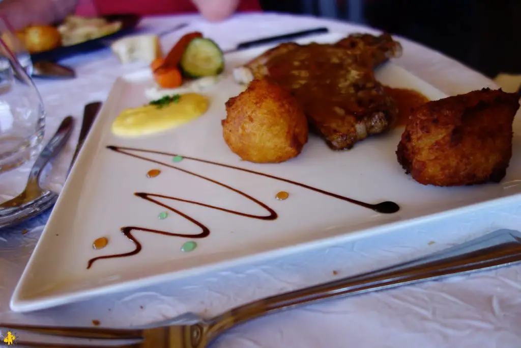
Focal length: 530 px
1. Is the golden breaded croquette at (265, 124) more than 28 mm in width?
Yep.
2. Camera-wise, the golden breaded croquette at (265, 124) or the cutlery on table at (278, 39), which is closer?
golden breaded croquette
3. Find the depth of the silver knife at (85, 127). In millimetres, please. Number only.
387
